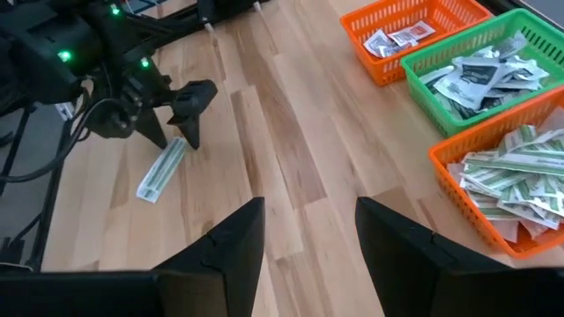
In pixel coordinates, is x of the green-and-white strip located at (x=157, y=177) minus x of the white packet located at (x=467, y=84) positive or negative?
Negative.
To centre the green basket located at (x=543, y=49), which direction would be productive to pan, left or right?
Right.
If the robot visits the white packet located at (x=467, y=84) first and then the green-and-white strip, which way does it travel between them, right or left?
Left.
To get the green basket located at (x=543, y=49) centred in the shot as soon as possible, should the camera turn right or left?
Right.
